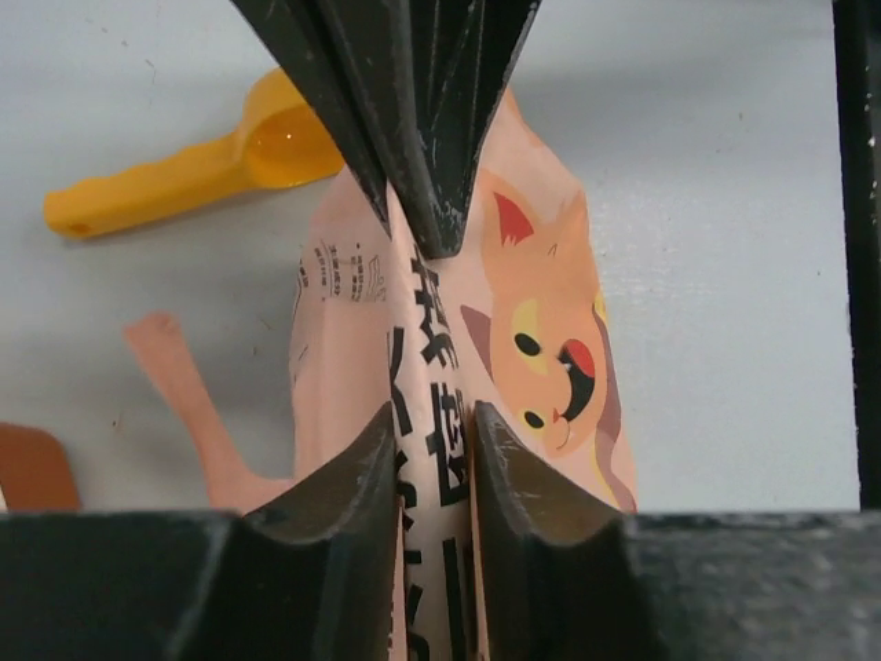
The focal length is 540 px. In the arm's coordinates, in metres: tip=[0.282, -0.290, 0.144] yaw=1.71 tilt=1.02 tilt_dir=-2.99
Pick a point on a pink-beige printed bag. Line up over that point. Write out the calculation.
Pink-beige printed bag: pixel (415, 354)
Where the gripper would land: (438, 398)
Error right in the image: about -0.004 m
Error up in the image: about 0.009 m
Image right, in the arm's axes = (cos(yaw), sin(yaw)) = (cos(1.71), sin(1.71)) = (-0.139, 0.990)
Image up, in the arm's axes = (-sin(yaw), cos(yaw)) = (-0.990, -0.139)
Move = error right * image right + error up * image up = -0.004 * (-0.139, 0.990) + 0.009 * (-0.990, -0.139) = (-0.008, -0.005) m
Target = tip + move = (0.282, -0.290) + (-0.008, -0.005) = (0.274, -0.295) m
Length of the move = sqrt((-0.008)^2 + (-0.005)^2) = 0.009 m
Already lined up (within 0.02 m)? 0.009 < 0.02, so yes
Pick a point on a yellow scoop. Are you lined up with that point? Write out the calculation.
Yellow scoop: pixel (280, 148)
Where the gripper would land: (438, 398)
Error right in the image: about -0.083 m
Error up in the image: about 0.128 m
Image right, in the arm's axes = (cos(yaw), sin(yaw)) = (cos(1.71), sin(1.71)) = (-0.139, 0.990)
Image up, in the arm's axes = (-sin(yaw), cos(yaw)) = (-0.990, -0.139)
Move = error right * image right + error up * image up = -0.083 * (-0.139, 0.990) + 0.128 * (-0.990, -0.139) = (-0.115, -0.100) m
Target = tip + move = (0.282, -0.290) + (-0.115, -0.100) = (0.167, -0.390) m
Length of the move = sqrt((-0.115)^2 + (-0.100)^2) = 0.152 m
Lined up (within 0.02 m)? 0.152 >= 0.02, so no
